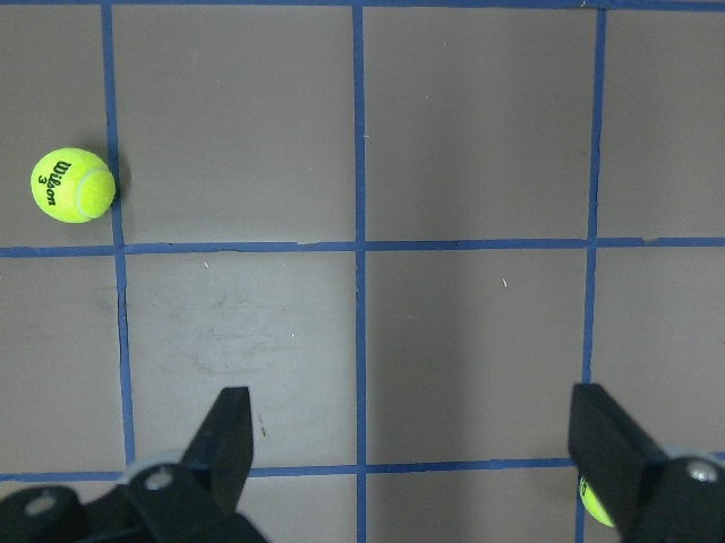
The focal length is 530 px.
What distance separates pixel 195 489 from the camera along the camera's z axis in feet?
0.322

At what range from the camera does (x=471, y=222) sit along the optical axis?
536 mm

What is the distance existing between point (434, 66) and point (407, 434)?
1.232ft

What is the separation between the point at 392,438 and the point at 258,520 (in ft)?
0.545

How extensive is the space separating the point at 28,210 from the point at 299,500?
1.303 ft

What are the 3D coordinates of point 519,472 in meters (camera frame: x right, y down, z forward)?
(0.158, 0.217, 0.566)

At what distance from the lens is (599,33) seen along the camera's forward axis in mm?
523

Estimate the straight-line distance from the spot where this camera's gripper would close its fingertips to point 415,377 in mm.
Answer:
398

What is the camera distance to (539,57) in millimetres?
523

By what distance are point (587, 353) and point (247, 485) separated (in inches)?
15.05

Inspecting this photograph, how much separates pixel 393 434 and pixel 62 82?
0.476m

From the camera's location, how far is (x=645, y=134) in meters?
0.536

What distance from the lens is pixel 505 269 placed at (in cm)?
54.3

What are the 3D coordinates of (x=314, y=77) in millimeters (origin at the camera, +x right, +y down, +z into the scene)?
(-56, -187, 513)

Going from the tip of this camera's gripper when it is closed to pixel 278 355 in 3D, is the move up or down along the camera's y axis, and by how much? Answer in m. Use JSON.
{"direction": "down", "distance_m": 0.049}

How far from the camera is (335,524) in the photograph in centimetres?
56.1

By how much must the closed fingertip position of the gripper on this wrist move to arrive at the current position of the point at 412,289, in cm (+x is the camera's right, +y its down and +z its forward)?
(3.0, -1.9, 38.0)

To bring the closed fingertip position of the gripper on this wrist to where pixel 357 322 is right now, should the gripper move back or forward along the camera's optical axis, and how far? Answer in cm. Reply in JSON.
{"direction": "forward", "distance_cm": 38.1}

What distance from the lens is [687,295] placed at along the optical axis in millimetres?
556

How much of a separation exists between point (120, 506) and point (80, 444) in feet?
1.727

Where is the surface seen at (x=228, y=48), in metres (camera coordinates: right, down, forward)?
(-0.137, -0.212, 0.506)

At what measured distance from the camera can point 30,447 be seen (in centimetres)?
53.5

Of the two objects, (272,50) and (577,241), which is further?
(577,241)

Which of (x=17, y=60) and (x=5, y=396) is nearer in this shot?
(x=17, y=60)
